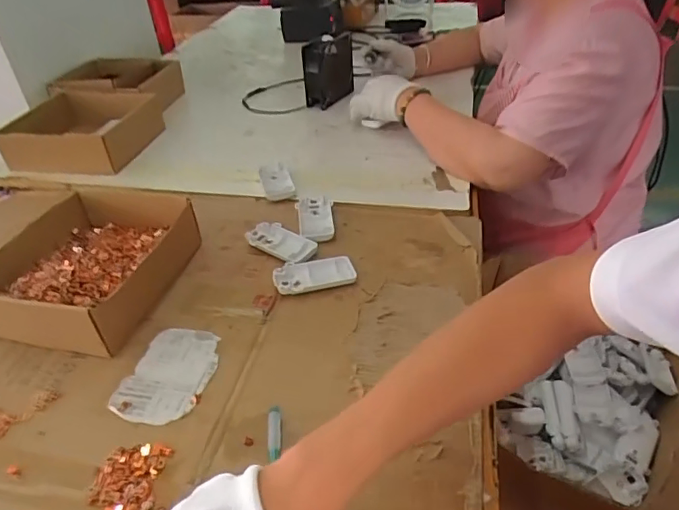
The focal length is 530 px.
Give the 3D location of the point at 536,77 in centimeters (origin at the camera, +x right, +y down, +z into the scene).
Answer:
(28.0, -25.1, 74.5)

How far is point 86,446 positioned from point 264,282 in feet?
0.82

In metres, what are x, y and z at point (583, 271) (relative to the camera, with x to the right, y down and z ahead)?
(0.174, 0.012, 0.374)

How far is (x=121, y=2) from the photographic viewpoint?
1.33 metres

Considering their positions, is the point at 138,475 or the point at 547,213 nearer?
the point at 138,475

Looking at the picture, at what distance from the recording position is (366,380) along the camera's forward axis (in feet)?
1.66

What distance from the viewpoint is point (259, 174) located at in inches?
31.28

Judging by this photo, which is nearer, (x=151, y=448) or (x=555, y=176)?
(x=151, y=448)

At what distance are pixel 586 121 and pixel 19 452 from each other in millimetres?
777

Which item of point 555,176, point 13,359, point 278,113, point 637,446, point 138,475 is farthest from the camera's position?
point 278,113

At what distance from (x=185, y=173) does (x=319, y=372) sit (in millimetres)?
443

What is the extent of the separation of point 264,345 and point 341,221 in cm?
23.7

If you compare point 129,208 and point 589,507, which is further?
point 129,208

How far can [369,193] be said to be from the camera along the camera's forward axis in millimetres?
753

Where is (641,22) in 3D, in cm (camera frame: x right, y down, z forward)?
(42.5, -32.6, 73.7)

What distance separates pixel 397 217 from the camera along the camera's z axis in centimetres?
72.4

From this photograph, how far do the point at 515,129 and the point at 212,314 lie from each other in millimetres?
481

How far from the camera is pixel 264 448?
1.513 ft

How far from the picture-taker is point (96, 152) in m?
0.81

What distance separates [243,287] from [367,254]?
0.16 m

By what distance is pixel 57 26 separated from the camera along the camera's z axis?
144.2 centimetres

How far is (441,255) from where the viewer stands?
2.152 feet

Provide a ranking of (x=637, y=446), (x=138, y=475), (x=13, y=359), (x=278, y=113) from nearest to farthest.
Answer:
1. (x=138, y=475)
2. (x=13, y=359)
3. (x=637, y=446)
4. (x=278, y=113)
